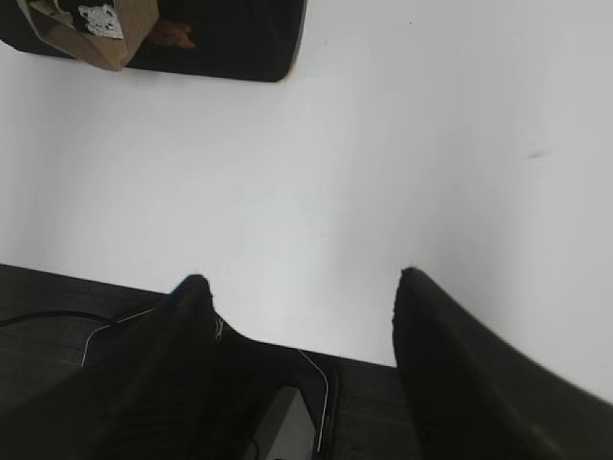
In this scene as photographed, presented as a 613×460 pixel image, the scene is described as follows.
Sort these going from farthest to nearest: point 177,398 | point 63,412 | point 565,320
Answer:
1. point 565,320
2. point 177,398
3. point 63,412

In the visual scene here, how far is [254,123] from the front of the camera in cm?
39.7

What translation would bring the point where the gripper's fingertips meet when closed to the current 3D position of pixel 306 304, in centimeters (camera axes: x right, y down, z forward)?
(-0.1, 4.8, 25.8)

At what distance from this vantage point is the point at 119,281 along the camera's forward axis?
401 mm

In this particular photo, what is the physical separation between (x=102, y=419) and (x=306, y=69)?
1.195 feet

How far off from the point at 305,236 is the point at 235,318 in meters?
0.089

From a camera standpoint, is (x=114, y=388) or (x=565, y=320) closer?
(x=114, y=388)

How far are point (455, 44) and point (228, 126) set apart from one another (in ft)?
0.647

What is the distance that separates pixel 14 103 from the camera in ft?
1.397

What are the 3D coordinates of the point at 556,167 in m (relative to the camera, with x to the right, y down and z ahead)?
(0.190, -0.035, 0.364)

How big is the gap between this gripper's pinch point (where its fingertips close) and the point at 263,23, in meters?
0.259

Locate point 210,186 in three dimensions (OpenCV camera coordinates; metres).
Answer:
(-0.083, -0.022, 0.397)

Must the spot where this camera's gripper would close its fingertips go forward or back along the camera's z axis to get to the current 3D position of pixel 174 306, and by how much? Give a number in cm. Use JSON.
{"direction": "back", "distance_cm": 2.4}

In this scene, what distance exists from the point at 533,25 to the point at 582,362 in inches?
10.27

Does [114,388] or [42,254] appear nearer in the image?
[114,388]

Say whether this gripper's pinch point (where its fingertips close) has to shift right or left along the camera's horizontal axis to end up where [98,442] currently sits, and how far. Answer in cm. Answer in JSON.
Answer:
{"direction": "left", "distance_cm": 2.4}

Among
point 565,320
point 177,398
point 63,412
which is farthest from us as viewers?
point 565,320

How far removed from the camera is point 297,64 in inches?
15.61

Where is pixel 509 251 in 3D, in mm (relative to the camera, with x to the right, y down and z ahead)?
(154, 30, 363)

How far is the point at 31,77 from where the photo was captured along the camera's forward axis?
0.426m

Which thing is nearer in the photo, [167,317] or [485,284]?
[167,317]

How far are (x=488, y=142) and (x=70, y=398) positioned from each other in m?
0.360

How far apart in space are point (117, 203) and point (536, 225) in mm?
342

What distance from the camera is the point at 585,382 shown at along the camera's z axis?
1.143 feet

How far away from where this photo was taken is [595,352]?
1.146 feet

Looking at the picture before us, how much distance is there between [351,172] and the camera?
38.3cm

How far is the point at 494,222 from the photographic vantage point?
0.366 metres
